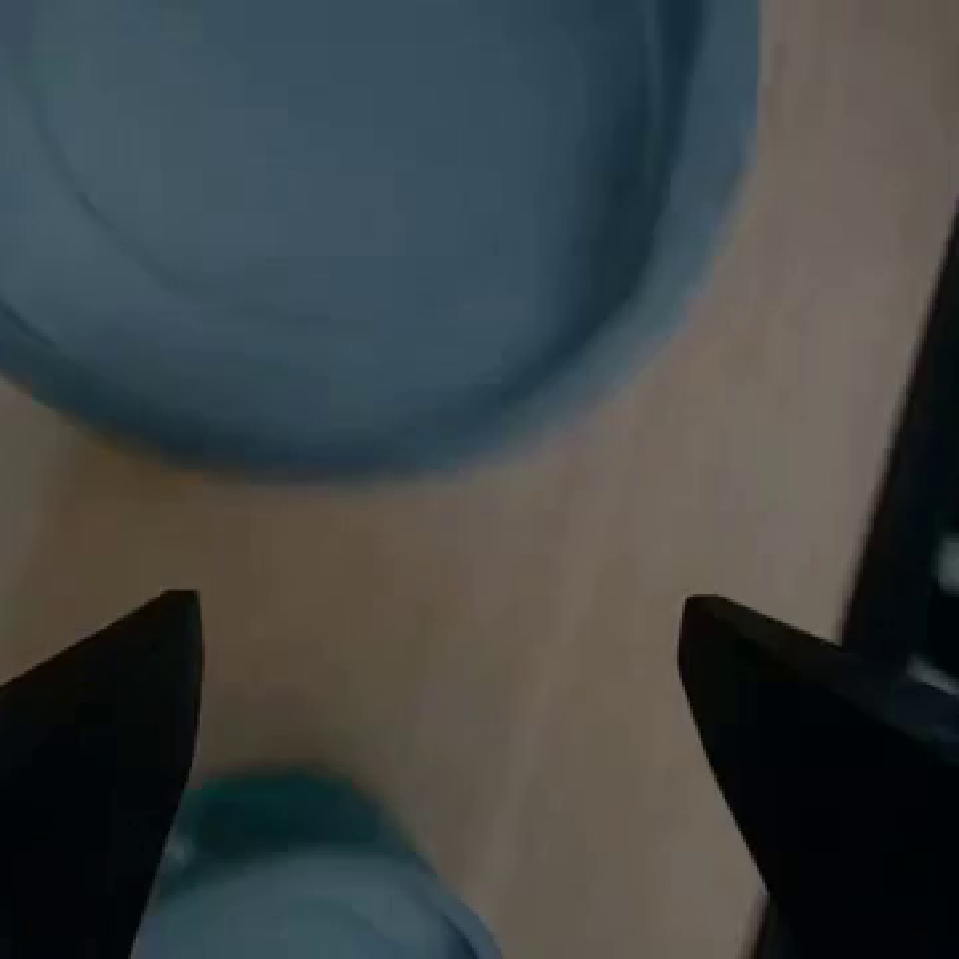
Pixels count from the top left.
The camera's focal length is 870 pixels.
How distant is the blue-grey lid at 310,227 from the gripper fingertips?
0.060 m
